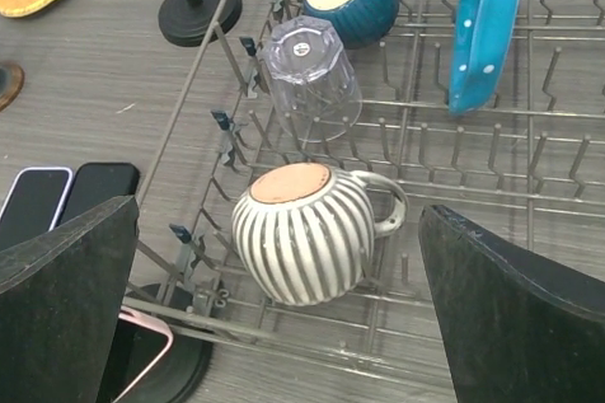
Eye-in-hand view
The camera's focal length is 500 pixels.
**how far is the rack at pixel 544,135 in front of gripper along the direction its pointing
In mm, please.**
Still 157 millimetres.

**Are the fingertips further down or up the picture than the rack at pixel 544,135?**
The fingertips are further down in the picture.

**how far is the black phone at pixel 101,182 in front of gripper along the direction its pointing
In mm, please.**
Still 234 millimetres.

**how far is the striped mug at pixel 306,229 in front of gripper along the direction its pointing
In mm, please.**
Still 82 millimetres.

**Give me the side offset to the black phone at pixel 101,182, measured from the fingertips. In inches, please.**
Something like 7.7 inches to the left.

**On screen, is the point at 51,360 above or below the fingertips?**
In the photo, the point at 51,360 is below the fingertips.

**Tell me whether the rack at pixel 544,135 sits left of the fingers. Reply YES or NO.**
NO

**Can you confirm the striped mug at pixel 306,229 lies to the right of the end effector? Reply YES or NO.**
YES

